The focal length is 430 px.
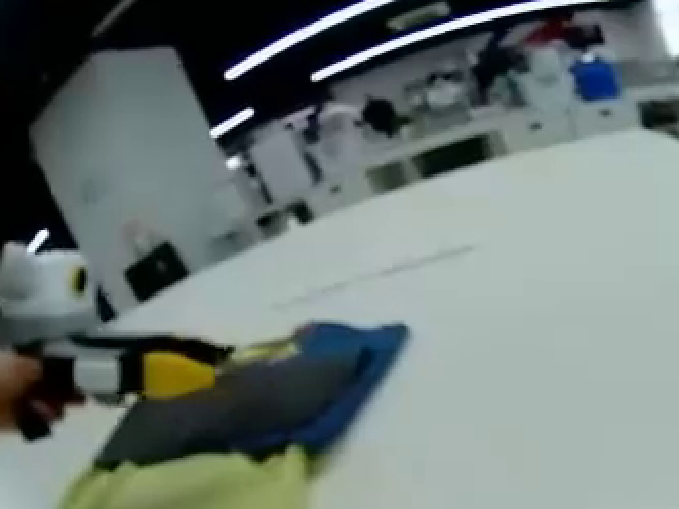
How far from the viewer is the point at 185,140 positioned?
3.268 m

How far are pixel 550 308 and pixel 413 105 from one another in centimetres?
588.9

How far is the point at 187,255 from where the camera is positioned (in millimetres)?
2966

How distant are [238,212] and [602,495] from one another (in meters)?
2.807

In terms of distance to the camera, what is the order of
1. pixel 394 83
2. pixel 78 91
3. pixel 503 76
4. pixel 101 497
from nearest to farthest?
1. pixel 101 497
2. pixel 78 91
3. pixel 503 76
4. pixel 394 83

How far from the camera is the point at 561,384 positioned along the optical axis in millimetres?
212

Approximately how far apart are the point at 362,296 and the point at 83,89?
326.7 cm

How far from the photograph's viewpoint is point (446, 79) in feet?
18.816

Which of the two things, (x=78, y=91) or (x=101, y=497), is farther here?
(x=78, y=91)

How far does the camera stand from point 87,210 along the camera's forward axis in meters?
2.918

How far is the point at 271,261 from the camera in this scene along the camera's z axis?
0.937 metres

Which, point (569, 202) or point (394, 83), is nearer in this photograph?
point (569, 202)

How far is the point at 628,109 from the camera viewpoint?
6.188ft

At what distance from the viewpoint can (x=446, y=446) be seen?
8.23 inches

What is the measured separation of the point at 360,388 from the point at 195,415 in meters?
0.177

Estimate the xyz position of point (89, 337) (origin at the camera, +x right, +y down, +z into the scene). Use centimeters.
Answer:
(-19.3, 5.0, 28.6)

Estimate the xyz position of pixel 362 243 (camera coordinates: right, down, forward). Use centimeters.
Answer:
(3.7, -1.9, 72.2)
